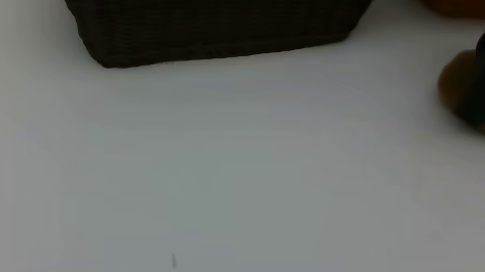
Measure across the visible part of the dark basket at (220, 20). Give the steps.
Physical size ≈ 25.3 cm
Edge pixels: (66, 1), (371, 1)
Size in the image = 371 - 66 = 305 px
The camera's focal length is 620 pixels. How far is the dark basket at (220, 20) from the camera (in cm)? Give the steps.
Distance from the camera = focal length · physical size / size in the image = 620 · 25.3 / 305 = 51.4 cm
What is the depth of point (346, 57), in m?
0.567
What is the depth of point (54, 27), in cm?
57.5
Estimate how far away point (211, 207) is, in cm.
45.8
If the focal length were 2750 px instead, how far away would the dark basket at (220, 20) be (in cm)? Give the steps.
Distance from the camera = focal length · physical size / size in the image = 2750 · 25.3 / 305 = 228.1 cm
